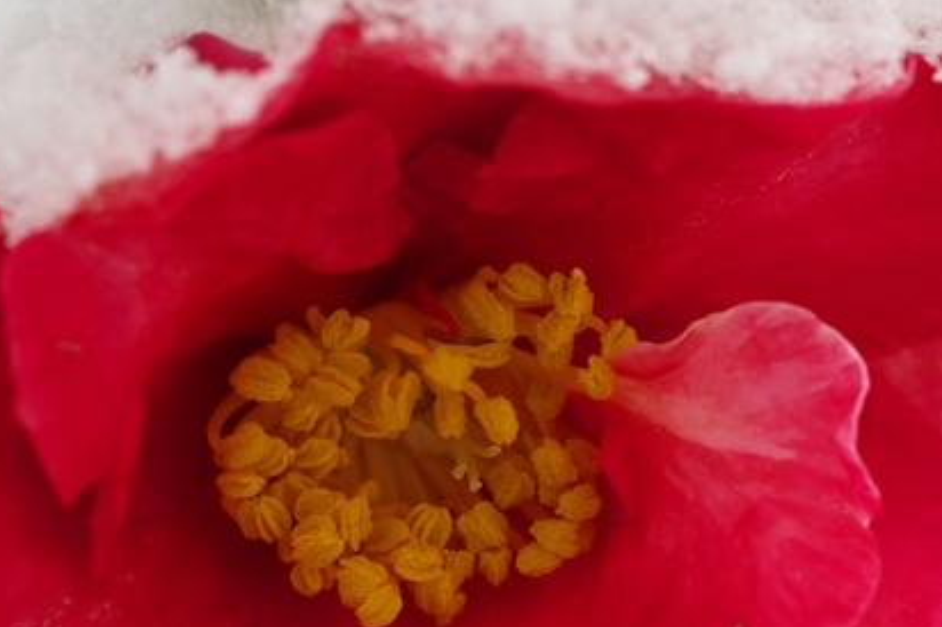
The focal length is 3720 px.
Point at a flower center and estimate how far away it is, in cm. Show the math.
Position in the image: (421, 440)
Endpoints: (234, 520), (632, 342)
Size in the image = √((632 − 234)² + (520 − 342)²) = 436 px
Actual size ≈ 2.3 cm
Depth = focal length × actual size ÷ size in the image = 3720 × 2.3 ÷ 436 = 19.6 cm
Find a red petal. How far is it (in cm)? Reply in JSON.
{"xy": [794, 202], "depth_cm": 18.7}
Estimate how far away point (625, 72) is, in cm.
17.1
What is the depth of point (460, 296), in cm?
19.6
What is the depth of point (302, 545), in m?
0.196
